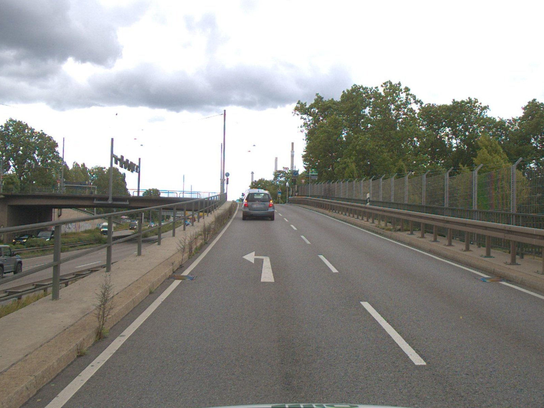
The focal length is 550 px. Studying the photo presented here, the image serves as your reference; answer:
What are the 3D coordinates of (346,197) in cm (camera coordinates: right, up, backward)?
(533, 46, -3891)

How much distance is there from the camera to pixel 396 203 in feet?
80.6

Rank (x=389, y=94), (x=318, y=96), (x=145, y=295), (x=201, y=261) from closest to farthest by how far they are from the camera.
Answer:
(x=145, y=295), (x=201, y=261), (x=389, y=94), (x=318, y=96)

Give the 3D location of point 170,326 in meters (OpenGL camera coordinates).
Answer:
(-1.23, -1.41, -6.66)

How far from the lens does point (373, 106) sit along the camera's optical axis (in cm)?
6869

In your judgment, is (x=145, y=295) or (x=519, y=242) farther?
(x=519, y=242)

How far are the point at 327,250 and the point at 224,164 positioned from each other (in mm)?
59951

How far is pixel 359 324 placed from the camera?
672 cm

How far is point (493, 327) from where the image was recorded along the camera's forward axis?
6686 millimetres

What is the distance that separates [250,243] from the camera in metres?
17.3

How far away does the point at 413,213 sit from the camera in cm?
1918

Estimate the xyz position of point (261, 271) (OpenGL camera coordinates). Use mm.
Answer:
(-207, -1321, -11375)

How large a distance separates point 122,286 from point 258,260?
5.06 metres

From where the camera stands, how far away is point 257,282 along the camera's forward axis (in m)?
9.95

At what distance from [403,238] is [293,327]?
41.7 feet

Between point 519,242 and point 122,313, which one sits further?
point 519,242

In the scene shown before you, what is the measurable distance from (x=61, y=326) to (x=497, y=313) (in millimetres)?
5592

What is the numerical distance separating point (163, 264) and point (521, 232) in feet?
24.5

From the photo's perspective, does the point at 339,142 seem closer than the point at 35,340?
No

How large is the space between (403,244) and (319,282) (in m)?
8.15

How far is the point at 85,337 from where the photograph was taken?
5580mm

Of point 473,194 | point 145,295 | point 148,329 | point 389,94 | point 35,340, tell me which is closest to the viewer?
point 35,340

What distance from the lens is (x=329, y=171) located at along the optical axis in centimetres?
6055
